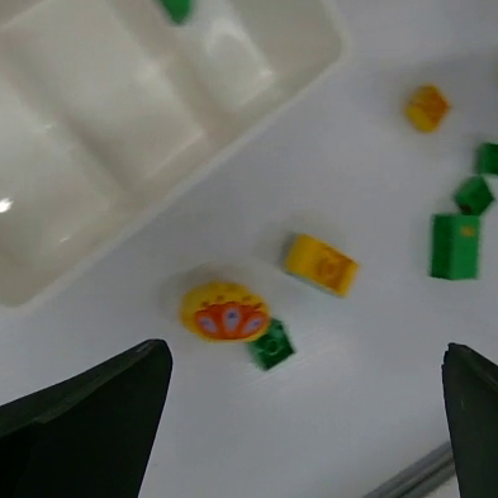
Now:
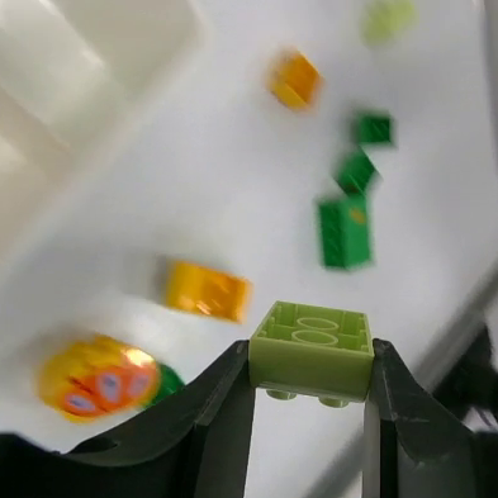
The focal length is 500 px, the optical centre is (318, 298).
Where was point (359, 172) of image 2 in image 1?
[476, 196]
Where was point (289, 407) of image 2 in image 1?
moved
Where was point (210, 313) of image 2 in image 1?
[319, 282]
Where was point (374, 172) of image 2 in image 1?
[493, 201]
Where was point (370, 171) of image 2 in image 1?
[489, 199]
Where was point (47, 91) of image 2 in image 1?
[230, 93]
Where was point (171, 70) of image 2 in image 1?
[316, 75]
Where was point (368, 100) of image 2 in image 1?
[497, 137]
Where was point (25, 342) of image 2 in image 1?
[179, 272]
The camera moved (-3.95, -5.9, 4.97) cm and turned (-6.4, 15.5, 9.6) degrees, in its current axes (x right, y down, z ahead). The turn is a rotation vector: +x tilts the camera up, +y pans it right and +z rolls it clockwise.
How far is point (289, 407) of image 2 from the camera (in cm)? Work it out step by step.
Match in image 1: it moved, so can't triangulate
Estimated depth ~ 10.9 cm
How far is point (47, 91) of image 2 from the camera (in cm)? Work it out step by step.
Match in image 1: (230, 93)
Lens distortion: small
Without the rotation = (230, 93) rotated by (6.4, -15.5, -9.6) degrees = (25, 32)
Shift in y = 32 - 91 = -59 px
Pixels from centre = 32 - 298 = -266 px
Depth = (focal length * move down - pixels from centre * move ahead) / shift = (500 * (-5.9) - (-266) * 4.97) / (-59) = (-2950 - (-1322.02)) / (-59) = -1627.98 / (-59) = 27.6 cm
